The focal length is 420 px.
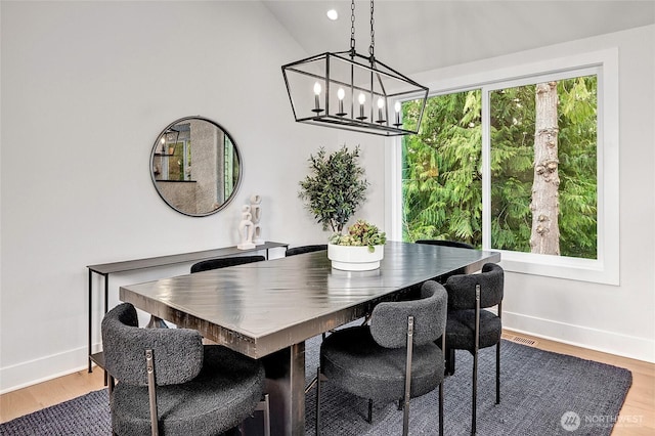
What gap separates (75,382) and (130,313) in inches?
65.7

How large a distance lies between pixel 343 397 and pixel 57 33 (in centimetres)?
312

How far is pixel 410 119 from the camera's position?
480 cm

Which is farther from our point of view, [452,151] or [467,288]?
[452,151]

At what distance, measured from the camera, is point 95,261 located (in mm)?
3143

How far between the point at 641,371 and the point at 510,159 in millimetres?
1992

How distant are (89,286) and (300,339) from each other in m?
2.16

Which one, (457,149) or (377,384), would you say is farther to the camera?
(457,149)

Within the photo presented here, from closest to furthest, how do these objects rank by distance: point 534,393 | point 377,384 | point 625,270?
1. point 377,384
2. point 534,393
3. point 625,270

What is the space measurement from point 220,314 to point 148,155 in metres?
2.27

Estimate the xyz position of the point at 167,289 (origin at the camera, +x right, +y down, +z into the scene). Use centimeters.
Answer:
(-79, 35, 206)

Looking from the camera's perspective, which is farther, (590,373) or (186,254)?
(186,254)

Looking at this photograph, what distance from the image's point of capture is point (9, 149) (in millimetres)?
2713

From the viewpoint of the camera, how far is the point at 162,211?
3.54 m

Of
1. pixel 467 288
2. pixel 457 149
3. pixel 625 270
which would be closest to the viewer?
pixel 467 288

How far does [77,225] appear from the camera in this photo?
303 centimetres

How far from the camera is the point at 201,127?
3.76m

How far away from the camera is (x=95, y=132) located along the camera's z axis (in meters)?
3.10

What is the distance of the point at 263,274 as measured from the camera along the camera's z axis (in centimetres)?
242

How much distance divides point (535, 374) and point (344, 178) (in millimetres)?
2517

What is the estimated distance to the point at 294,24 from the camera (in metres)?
4.41

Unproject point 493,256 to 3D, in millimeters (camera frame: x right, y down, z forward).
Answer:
(1201, 277, 3021)

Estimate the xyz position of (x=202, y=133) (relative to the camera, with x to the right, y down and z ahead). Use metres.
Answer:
(-1.13, -0.76, 3.78)
